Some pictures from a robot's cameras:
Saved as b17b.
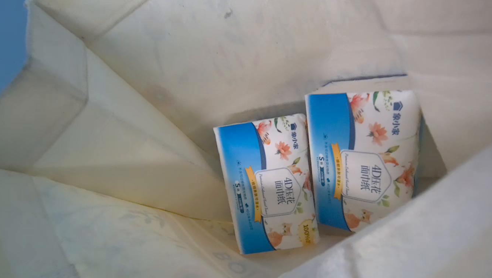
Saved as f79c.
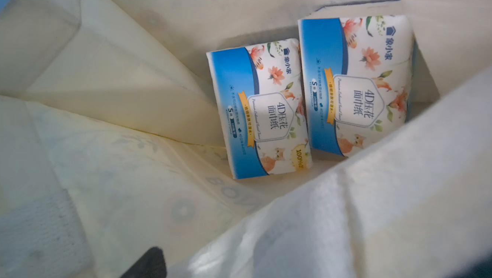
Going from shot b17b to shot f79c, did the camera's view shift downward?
yes
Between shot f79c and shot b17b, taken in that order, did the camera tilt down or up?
up
